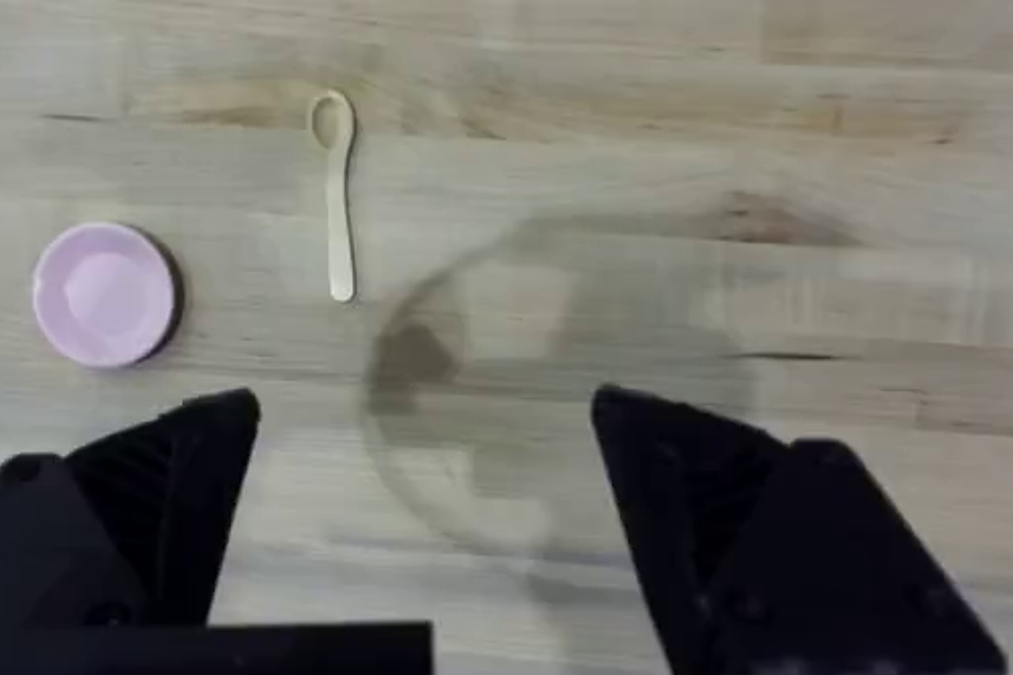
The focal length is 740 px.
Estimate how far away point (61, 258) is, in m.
0.405
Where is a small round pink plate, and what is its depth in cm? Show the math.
Pixel: (106, 280)
Endpoints: (104, 223), (104, 367)
Span in pixels = 367 − 223 = 144 px
Actual span ≈ 7.8 cm
Distance from the camera = focal length × actual span / span in pixels = 740 × 7.8 / 144 = 40.1 cm
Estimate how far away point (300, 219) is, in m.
0.402
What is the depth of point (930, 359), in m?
0.385
